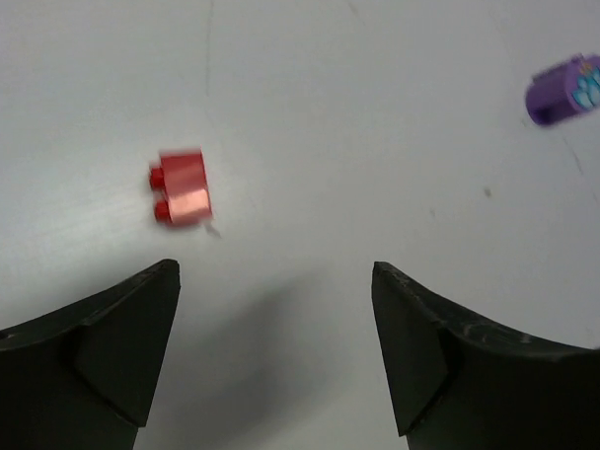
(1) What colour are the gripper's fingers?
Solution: The gripper's fingers are black.
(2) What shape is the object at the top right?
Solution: It is roughly cylindrical, with a rounded side.
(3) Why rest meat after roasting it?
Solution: Resting helps the meat keep more of its juices when it is cut.
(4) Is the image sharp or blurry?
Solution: Somewhat blurry
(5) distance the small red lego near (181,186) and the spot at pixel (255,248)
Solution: 6.0 centimetres
